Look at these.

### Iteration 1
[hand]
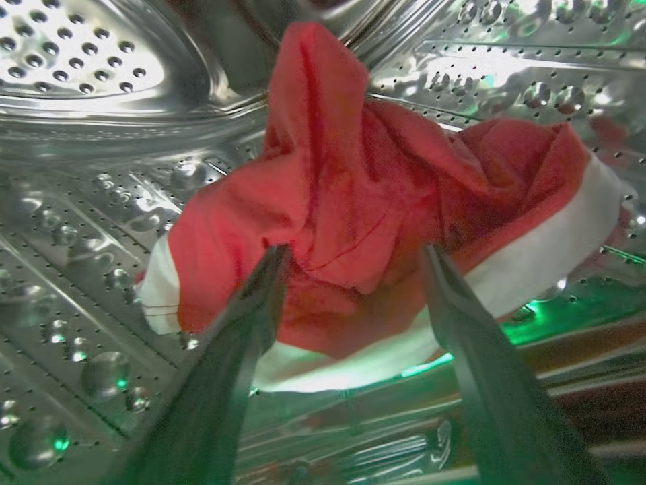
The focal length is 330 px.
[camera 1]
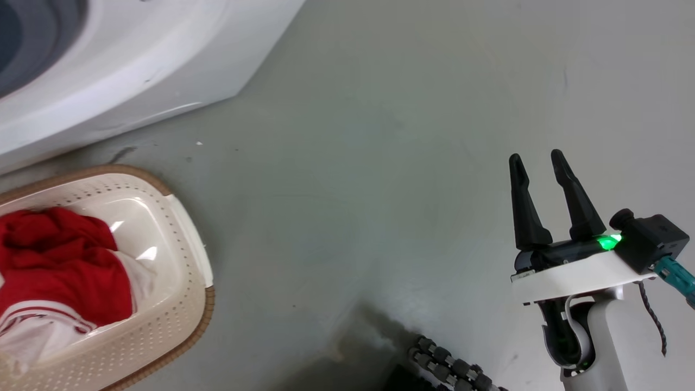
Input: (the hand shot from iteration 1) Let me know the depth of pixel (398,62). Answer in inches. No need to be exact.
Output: 10 inches

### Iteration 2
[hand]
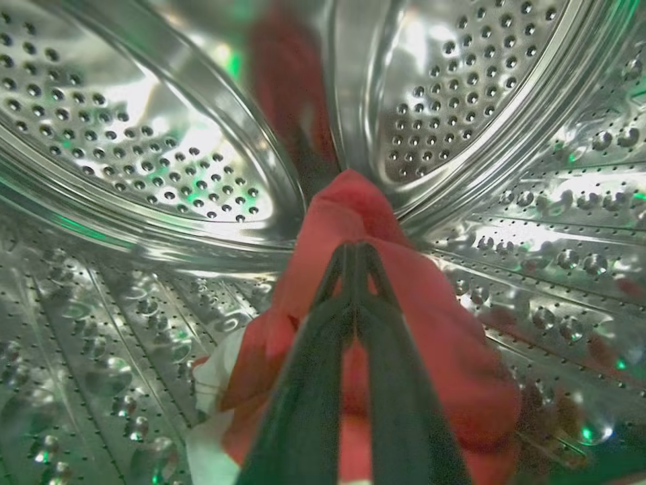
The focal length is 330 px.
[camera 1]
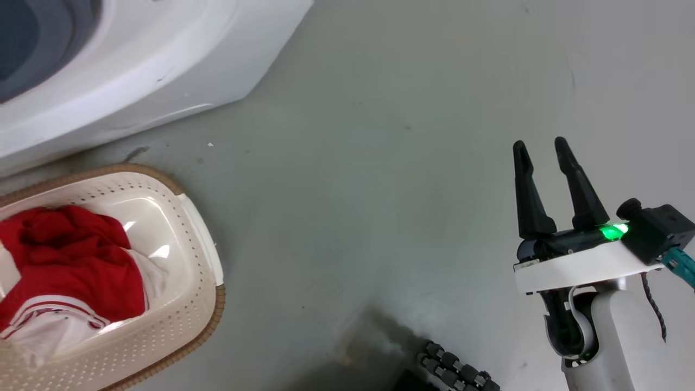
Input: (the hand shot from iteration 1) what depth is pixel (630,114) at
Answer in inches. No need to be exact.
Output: 6 inches
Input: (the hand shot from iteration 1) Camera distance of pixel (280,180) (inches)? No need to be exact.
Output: 5 inches
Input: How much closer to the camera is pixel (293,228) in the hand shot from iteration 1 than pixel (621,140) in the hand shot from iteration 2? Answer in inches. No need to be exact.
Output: 4 inches
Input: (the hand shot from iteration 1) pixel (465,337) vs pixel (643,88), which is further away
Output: pixel (643,88)
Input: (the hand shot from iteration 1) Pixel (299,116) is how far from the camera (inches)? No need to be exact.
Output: 5 inches
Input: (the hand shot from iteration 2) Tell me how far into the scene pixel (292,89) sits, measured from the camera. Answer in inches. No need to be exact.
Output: 10 inches
